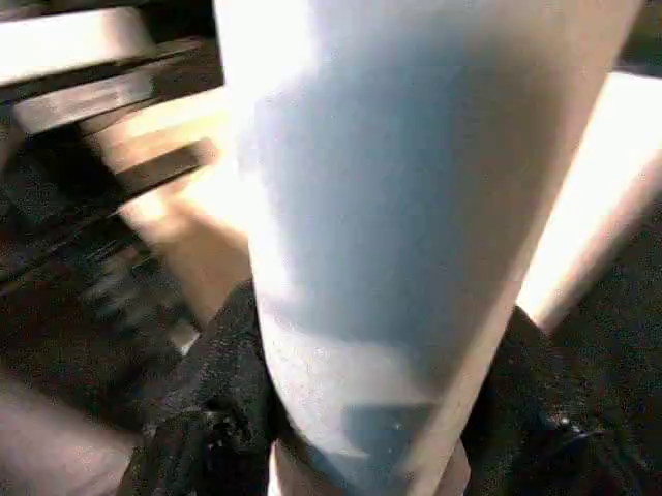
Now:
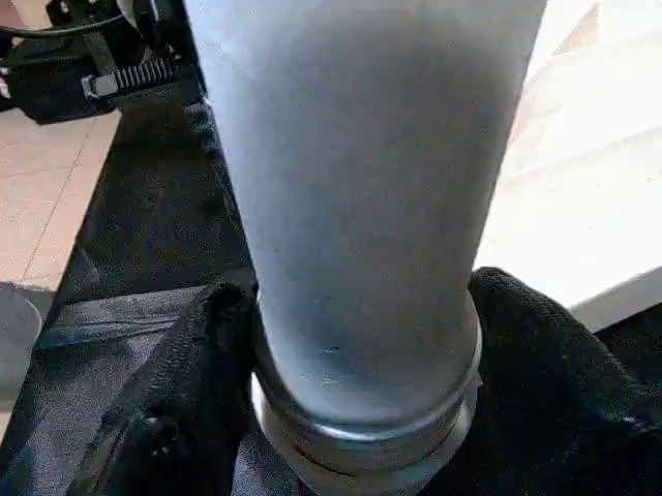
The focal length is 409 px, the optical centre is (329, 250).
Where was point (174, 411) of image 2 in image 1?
on the gripper
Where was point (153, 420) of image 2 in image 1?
on the gripper
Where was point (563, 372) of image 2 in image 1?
on the gripper
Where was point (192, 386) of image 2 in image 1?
on the gripper
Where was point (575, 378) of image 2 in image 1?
on the gripper
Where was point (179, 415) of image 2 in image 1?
on the gripper
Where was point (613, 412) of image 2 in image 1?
on the gripper
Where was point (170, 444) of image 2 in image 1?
on the gripper
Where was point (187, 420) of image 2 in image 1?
on the gripper
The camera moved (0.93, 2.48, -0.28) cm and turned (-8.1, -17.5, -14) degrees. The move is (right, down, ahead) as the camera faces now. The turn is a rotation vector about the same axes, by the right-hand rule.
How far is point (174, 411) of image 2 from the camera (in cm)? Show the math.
Same point in image 1: it moves with the camera, so can't triangulate
Depth ≈ 6.0 cm
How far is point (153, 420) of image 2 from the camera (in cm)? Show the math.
Same point in image 1: it moves with the camera, so can't triangulate
Depth ≈ 5.8 cm
